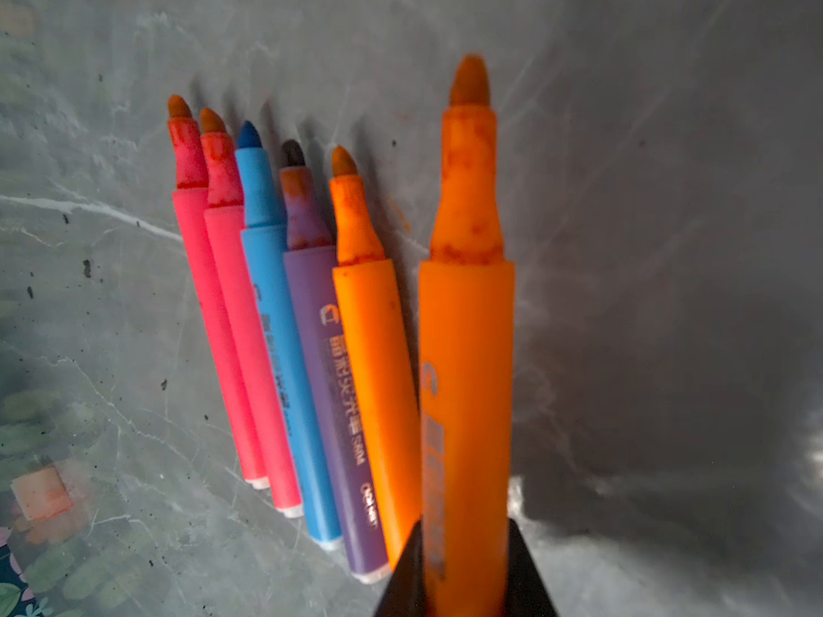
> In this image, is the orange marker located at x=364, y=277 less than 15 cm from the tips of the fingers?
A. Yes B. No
A. Yes
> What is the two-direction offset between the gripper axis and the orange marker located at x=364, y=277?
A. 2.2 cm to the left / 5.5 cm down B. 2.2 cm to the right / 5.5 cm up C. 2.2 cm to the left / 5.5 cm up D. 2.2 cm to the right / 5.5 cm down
C. 2.2 cm to the left / 5.5 cm up
